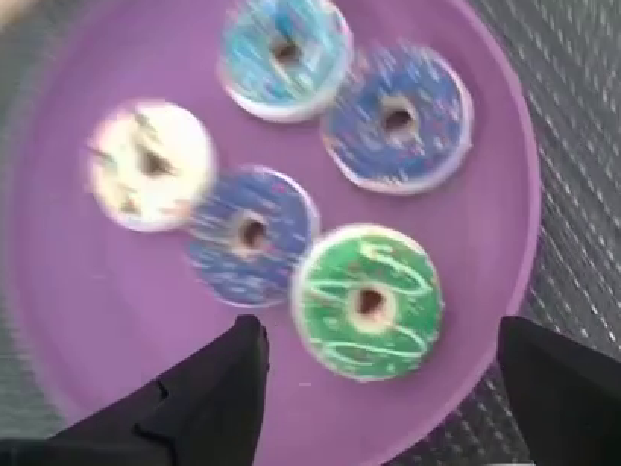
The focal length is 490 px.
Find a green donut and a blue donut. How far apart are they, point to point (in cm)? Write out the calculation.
Green donut: pixel (368, 301), depth ~ 15.5 cm
Blue donut: pixel (242, 263), depth ~ 16.9 cm
Offset in the image plane ~ 4.4 cm
Depth offset = 16.9 - 15.5 = 1.4 cm
Straight-line distance = sqrt(offset in the image plane**2 + depth offset**2) = sqrt(4.4**2 + 1.4**2) = 4.6 cm
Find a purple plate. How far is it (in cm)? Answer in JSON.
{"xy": [114, 310], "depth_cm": 18.9}
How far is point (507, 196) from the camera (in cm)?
14.7
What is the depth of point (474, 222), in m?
0.15
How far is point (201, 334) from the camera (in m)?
0.18
